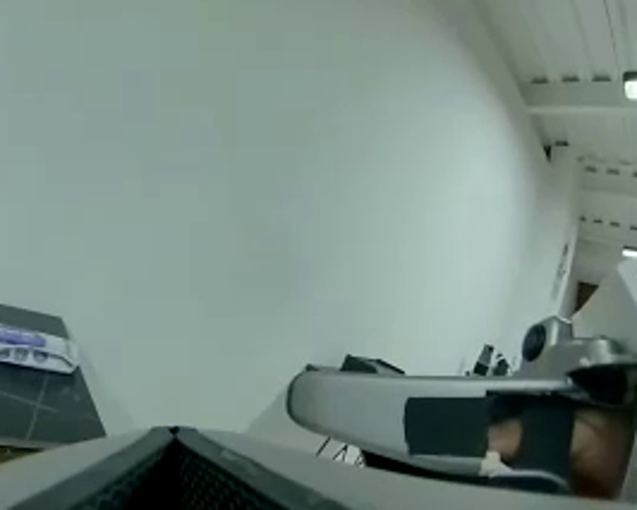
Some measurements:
Input: Looking at this photo, what's the depth of the point at (267, 355)?
Output: 1.154 metres.
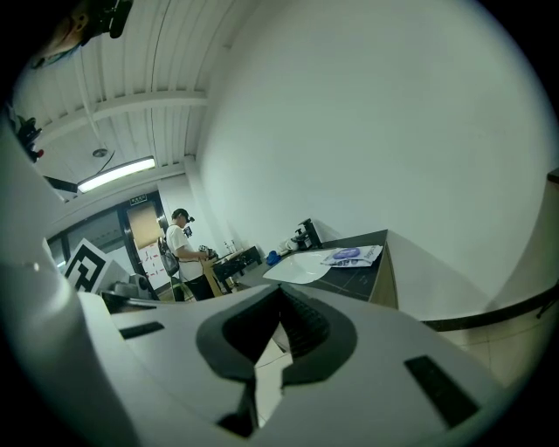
Input: Looking at this photo, what's the depth of the point at (196, 278)?
Output: 1.388 metres.
